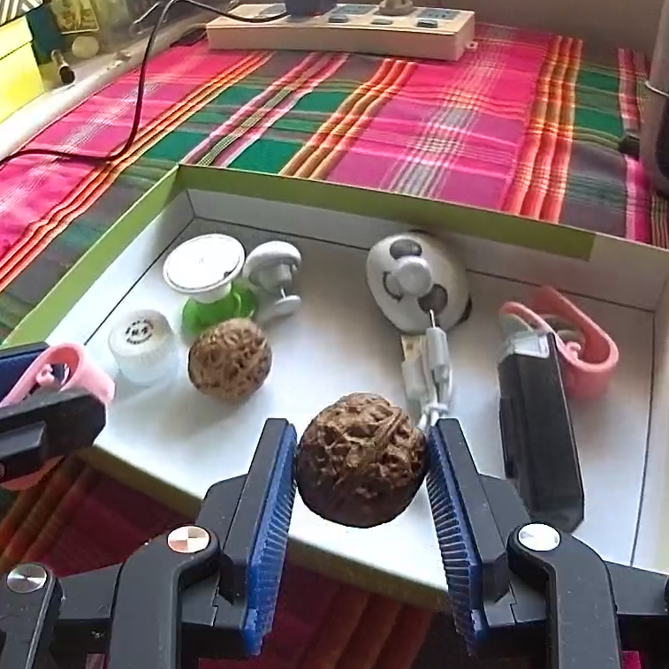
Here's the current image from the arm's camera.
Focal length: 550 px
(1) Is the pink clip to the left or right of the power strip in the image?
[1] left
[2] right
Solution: [2]
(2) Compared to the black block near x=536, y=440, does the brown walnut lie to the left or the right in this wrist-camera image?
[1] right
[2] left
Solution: [2]
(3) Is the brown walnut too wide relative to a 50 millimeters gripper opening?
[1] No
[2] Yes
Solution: [1]
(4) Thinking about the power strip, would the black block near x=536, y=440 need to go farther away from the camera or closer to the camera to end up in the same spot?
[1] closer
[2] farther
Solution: [2]
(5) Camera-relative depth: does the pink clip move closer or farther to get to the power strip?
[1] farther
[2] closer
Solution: [1]
